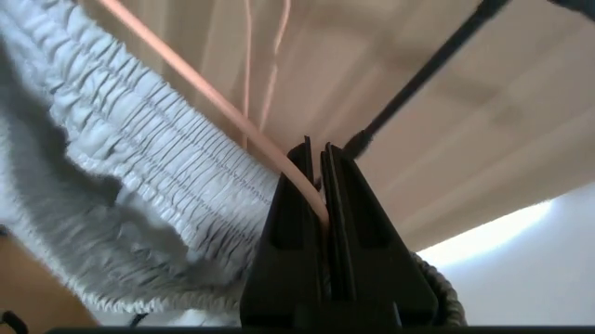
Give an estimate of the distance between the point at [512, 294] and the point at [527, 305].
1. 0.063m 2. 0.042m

2.

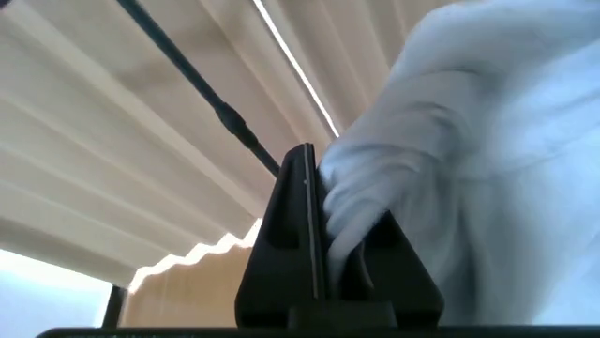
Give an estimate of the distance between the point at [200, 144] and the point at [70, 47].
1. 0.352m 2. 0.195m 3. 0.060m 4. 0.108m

1.

